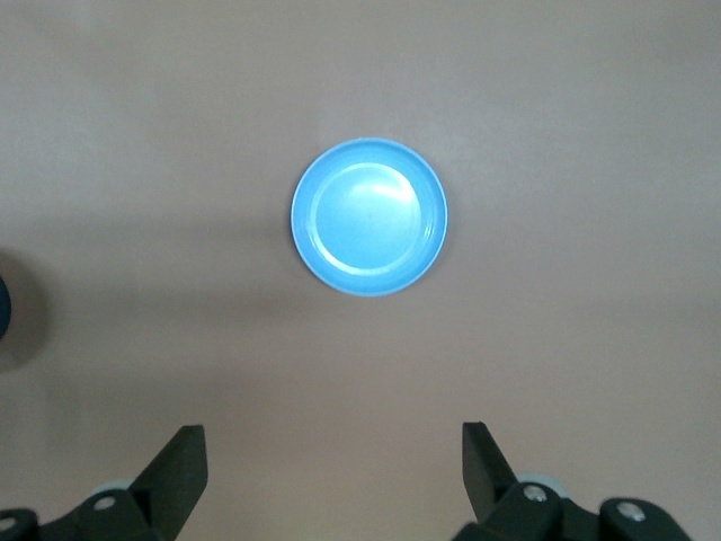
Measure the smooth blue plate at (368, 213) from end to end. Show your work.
Physical size ≈ 19.6 cm
Edges: (368, 139), (368, 294)
Size in the image = 294 − 139 = 155 px
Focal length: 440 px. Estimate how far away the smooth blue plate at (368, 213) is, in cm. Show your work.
Distance = focal length × physical size / size in the image = 440 × 19.6 / 155 = 55.6 cm
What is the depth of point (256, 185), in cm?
56.0
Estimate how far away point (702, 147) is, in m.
0.571
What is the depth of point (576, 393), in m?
0.629
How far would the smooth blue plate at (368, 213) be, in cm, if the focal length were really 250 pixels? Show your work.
Distance = focal length × physical size / size in the image = 250 × 19.6 / 155 = 31.6 cm
